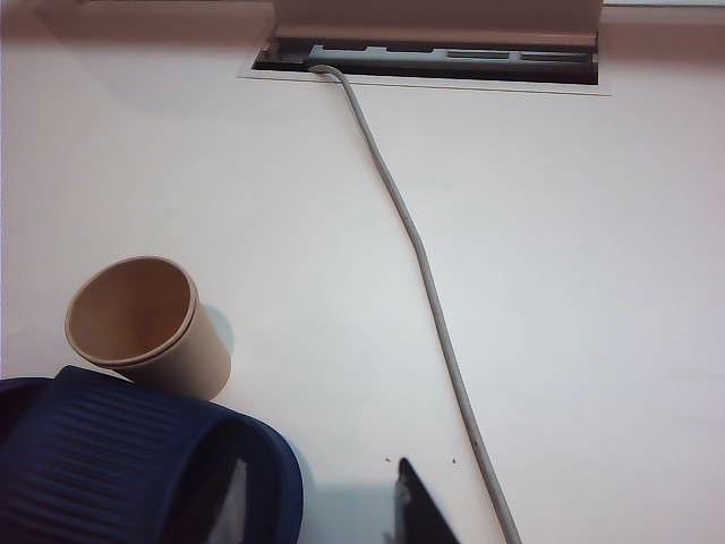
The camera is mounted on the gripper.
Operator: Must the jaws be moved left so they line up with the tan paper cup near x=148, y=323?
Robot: Yep
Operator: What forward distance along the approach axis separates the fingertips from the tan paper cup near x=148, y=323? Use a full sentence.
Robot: Measured along the approach axis, the fingertips are short of the tan paper cup near x=148, y=323 by 221 mm.
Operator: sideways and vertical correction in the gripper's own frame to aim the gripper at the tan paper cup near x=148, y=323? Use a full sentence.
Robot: To line the gripper up with the tan paper cup near x=148, y=323 in its own frame, it should move 148 mm to the left and 137 mm down.
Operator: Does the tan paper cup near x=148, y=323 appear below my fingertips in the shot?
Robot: Nope.
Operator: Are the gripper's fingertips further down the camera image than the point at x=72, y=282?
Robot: Yep.
